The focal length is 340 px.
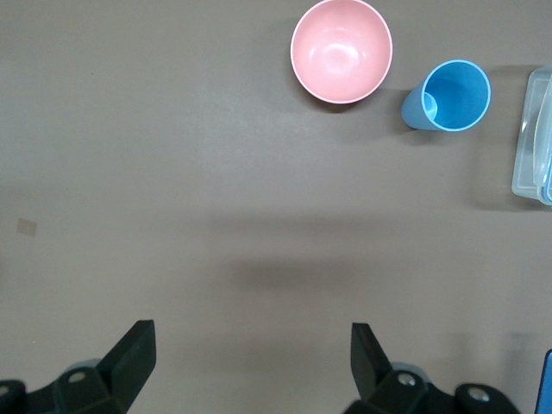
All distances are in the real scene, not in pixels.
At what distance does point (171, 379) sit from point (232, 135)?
41.7cm

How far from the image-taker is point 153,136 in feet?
1.649

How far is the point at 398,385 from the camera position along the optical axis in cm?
10.2

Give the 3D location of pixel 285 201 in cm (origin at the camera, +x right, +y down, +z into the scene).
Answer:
(1.2, -1.1, 51.4)

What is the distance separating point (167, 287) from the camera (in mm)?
535

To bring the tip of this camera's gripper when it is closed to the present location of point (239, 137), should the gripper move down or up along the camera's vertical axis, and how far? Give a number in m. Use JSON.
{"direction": "up", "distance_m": 0.166}

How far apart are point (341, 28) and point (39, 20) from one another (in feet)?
1.426

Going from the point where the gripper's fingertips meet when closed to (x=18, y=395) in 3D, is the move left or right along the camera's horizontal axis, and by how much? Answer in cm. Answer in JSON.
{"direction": "left", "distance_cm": 6.6}

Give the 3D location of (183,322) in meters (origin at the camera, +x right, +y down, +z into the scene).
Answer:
(-0.155, 0.186, 0.543)

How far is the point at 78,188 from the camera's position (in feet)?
1.685

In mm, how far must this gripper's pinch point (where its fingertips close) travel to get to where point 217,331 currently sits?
416

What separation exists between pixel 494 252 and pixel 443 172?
15.4 centimetres

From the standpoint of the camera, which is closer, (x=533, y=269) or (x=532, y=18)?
(x=532, y=18)

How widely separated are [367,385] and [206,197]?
428mm

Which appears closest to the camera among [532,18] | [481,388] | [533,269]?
[481,388]

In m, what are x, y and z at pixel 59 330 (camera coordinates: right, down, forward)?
(-0.363, 0.203, 0.547)

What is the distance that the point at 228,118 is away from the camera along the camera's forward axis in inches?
19.62

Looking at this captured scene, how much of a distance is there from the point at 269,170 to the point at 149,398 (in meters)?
0.436

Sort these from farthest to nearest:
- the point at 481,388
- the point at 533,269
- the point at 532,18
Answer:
the point at 533,269 → the point at 532,18 → the point at 481,388

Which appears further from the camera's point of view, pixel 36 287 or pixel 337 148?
pixel 36 287

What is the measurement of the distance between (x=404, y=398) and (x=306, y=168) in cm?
42.8

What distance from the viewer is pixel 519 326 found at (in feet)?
1.775

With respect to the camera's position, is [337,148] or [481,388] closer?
[481,388]

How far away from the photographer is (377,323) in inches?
21.29

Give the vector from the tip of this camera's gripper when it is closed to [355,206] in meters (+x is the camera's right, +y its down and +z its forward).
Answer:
(0.130, -0.063, 0.351)

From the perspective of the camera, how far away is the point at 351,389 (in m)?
0.558

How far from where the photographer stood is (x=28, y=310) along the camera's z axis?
0.542m
